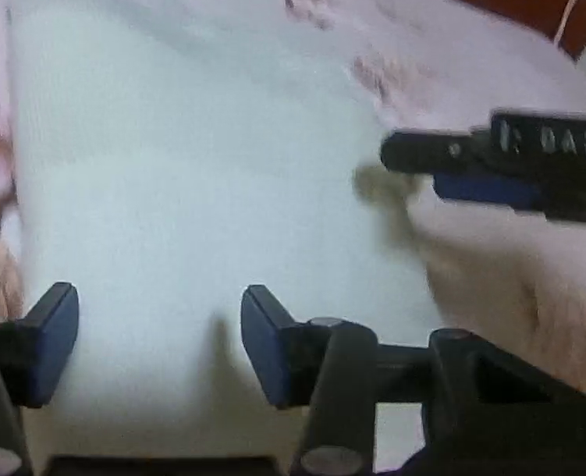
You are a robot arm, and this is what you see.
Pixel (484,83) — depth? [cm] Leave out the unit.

60.0

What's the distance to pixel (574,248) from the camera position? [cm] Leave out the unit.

45.4

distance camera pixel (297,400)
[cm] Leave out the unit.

11.5

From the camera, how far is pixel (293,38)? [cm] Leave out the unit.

43.7

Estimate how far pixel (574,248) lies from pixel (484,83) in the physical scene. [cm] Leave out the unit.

22.9

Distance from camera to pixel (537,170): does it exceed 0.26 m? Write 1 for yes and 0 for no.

0

